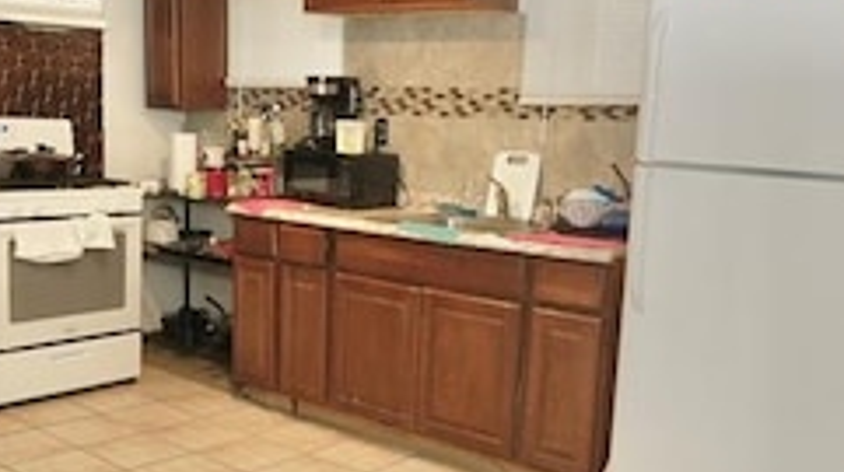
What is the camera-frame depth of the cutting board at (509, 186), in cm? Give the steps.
Edge pixels: (518, 150), (508, 220)
True size across the line of sight ≈ 29.6 cm
Size in the image = √((518 − 508)² + (220 − 150)²) = 71 px
Focal length ≈ 1010 px
Distance from the camera = focal length × true size ÷ size in the image = 1010 × 29.6 ÷ 71 = 421.1 cm
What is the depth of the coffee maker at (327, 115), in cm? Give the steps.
Edge pixels: (335, 74), (335, 150)
True size across the line of sight ≈ 35.7 cm
Size in the image = 150 − 74 = 76 px
Distance from the camera = focal length × true size ÷ size in the image = 1010 × 35.7 ÷ 76 = 474.4 cm
